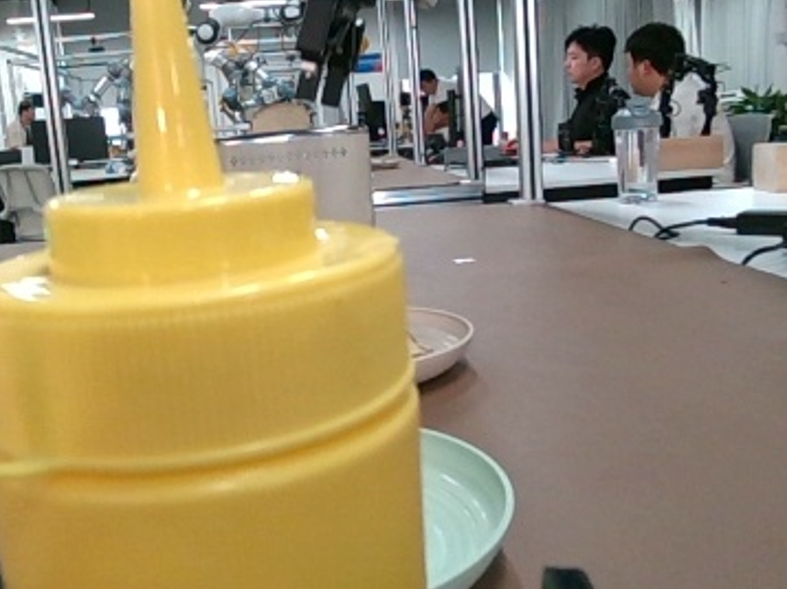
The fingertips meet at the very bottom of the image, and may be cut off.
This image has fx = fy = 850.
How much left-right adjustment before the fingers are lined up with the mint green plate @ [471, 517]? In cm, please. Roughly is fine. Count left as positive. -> -6
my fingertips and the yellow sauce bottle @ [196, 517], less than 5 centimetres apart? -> No.
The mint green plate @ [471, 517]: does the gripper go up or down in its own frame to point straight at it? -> down
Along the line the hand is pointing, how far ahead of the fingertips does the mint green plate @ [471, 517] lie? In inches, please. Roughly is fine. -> 8
